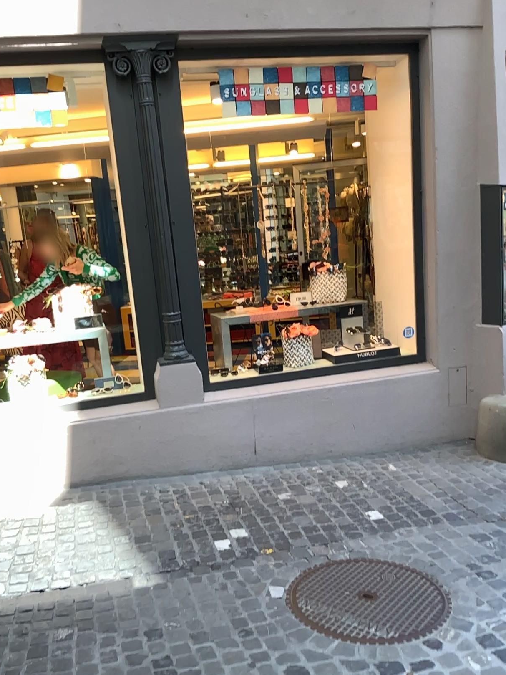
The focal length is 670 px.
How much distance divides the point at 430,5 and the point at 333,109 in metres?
0.87

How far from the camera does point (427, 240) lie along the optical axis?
4778 millimetres

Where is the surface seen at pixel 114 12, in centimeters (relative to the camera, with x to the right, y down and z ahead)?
(-81, -189, 397)

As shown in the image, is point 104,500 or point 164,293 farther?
point 164,293

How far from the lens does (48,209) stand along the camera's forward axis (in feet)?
15.5

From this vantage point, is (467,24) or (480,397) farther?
(480,397)

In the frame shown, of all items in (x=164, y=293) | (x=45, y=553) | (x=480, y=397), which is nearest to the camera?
(x=45, y=553)

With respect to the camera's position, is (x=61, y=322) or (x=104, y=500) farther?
(x=61, y=322)

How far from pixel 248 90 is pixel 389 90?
1.14 meters

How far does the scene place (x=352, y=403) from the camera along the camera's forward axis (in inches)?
187

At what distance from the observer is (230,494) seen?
4.21 m

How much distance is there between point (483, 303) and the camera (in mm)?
4814

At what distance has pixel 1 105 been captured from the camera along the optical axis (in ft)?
13.4

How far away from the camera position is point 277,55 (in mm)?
4374

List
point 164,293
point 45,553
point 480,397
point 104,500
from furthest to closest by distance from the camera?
point 480,397 > point 164,293 > point 104,500 > point 45,553

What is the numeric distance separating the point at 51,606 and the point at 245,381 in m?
2.14

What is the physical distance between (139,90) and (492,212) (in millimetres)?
2544

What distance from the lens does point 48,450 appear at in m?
4.30

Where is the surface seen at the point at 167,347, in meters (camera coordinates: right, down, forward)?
(-0.58, 0.07, 4.54)

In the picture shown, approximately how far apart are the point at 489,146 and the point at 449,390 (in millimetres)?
1746

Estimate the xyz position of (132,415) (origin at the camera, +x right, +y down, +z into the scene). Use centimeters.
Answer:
(-79, 52, 440)

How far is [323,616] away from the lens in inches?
111

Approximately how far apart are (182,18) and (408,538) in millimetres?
3270
